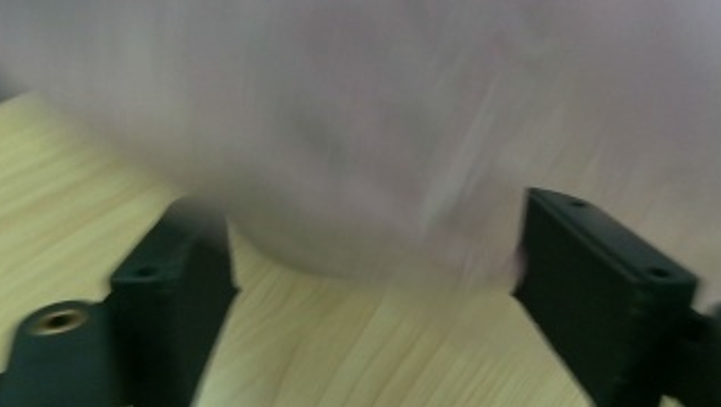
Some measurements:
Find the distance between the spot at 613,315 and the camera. ~0.074 meters
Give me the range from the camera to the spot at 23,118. ~0.370 meters
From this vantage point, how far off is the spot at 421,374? ~0.221 meters
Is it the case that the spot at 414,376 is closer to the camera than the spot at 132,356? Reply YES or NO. NO
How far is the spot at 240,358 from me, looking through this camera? ~0.221 meters
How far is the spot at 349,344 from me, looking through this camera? ~0.230 meters
